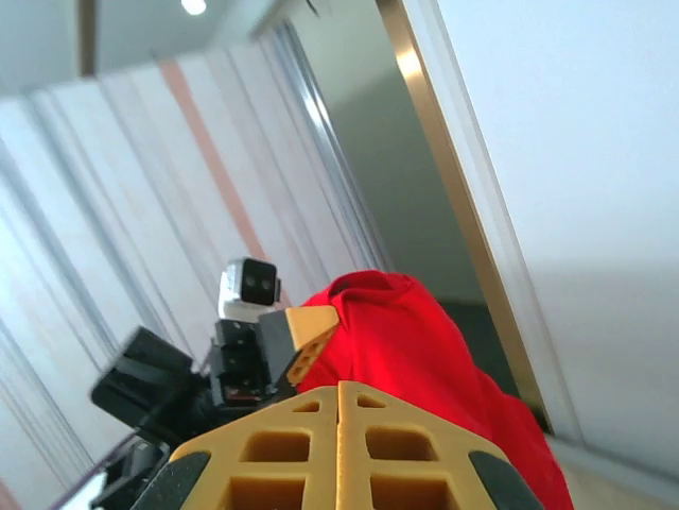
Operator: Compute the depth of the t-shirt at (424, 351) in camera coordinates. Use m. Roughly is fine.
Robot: 0.31
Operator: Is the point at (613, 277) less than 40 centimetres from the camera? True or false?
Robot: false
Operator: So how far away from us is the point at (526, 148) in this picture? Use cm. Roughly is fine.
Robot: 65
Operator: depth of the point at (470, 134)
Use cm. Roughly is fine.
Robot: 71
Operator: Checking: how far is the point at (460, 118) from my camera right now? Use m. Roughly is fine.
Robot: 0.71
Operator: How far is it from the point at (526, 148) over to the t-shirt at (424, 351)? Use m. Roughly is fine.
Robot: 0.47
